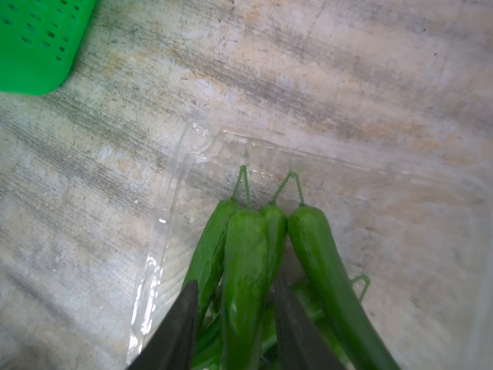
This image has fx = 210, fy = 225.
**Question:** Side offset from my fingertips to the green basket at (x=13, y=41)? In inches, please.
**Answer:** 5.5 in to the left.

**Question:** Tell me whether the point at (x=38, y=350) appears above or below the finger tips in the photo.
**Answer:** Below.

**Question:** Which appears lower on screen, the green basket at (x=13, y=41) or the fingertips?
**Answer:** The fingertips.

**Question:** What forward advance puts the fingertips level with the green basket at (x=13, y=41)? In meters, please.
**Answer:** Roughly 0.085 m.

